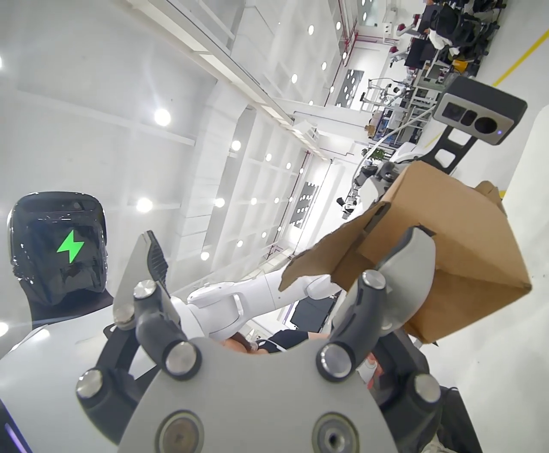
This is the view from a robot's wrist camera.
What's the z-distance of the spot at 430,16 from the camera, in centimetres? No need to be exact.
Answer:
Somewhere near 198 centimetres.
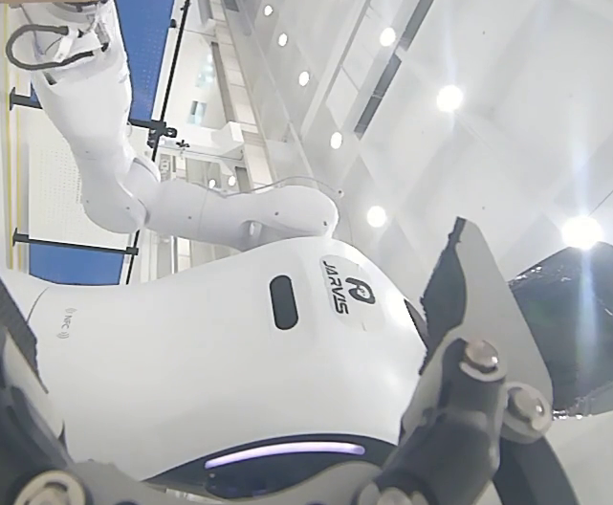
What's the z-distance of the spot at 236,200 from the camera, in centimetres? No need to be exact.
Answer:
Somewhere near 66 centimetres.
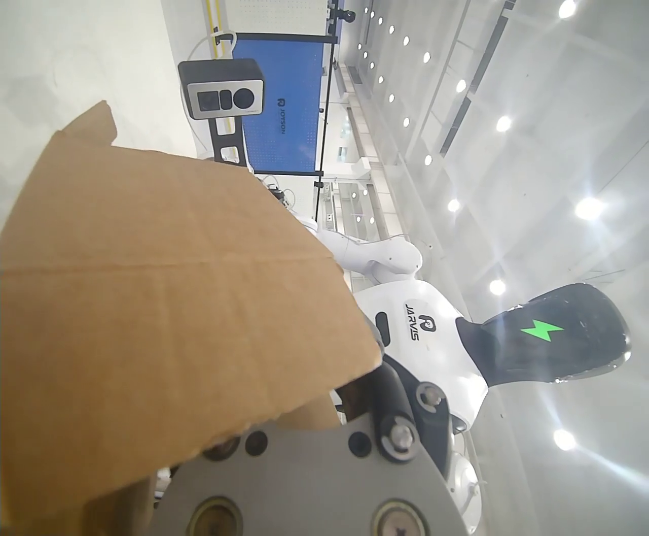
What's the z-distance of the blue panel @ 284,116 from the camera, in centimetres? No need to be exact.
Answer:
Somewhere near 278 centimetres.
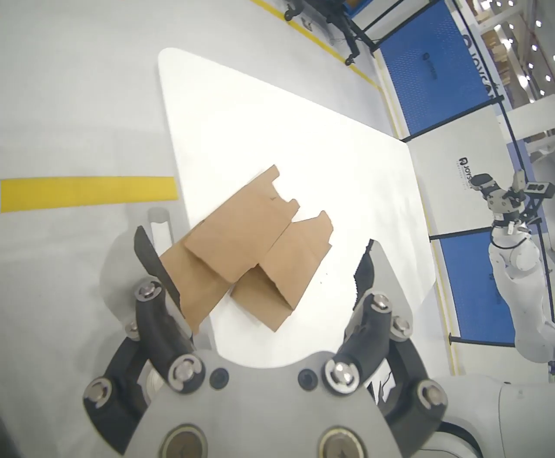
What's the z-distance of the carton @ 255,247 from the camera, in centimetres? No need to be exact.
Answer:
Somewhere near 24 centimetres.
